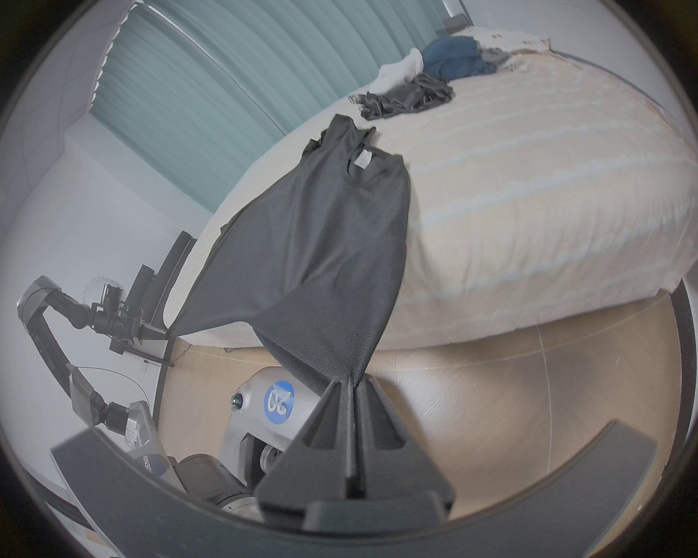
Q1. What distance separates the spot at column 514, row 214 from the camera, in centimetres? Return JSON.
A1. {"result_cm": 12.0}

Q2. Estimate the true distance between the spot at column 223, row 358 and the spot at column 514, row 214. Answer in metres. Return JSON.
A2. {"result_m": 1.443}

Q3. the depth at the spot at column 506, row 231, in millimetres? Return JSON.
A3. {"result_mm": 125}

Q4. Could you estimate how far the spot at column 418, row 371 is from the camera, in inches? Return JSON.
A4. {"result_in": 18.7}

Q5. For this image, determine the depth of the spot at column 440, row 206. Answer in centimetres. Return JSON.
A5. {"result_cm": 15.9}

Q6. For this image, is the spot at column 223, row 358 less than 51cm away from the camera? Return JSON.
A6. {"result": false}

